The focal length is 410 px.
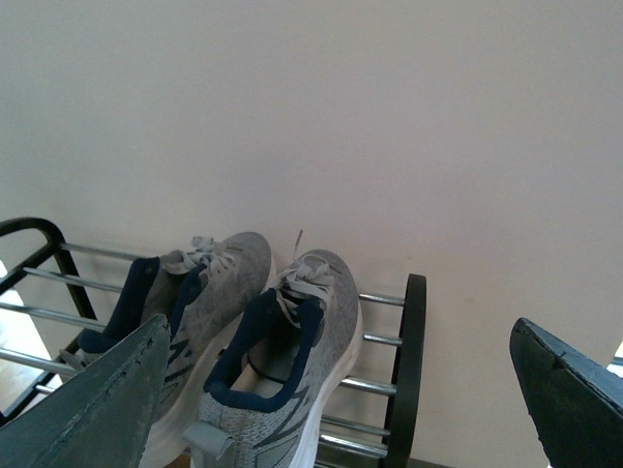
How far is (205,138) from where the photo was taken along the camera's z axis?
47.3 cm

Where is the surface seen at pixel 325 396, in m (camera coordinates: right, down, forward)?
(0.011, 0.128, 0.324)

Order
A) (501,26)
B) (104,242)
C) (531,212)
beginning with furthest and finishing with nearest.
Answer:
(104,242)
(531,212)
(501,26)

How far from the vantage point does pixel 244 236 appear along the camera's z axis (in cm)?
43.9

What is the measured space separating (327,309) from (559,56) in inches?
11.68

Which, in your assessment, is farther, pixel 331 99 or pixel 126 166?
pixel 126 166

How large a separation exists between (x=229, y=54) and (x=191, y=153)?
0.413 feet

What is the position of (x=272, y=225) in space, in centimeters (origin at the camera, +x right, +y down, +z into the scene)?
(-4.8, -1.1, 51.2)

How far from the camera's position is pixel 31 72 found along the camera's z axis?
480 millimetres

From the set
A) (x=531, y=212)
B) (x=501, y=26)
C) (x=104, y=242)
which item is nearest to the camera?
(x=501, y=26)

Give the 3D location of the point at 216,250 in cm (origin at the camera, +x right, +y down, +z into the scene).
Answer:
(-8.4, 1.4, 36.4)

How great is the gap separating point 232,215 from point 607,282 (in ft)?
1.44

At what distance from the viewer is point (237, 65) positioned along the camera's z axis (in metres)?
0.42

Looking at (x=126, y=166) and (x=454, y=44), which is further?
(x=126, y=166)

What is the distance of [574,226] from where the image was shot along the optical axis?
43.2 centimetres

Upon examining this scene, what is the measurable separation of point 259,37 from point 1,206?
0.48 metres

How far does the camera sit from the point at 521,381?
9.5cm

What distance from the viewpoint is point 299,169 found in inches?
18.36

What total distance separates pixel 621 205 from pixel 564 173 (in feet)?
0.22

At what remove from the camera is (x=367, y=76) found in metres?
0.40

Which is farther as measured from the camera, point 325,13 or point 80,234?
point 80,234

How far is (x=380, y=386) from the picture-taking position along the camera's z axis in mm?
365

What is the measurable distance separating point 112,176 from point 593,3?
1.762 feet
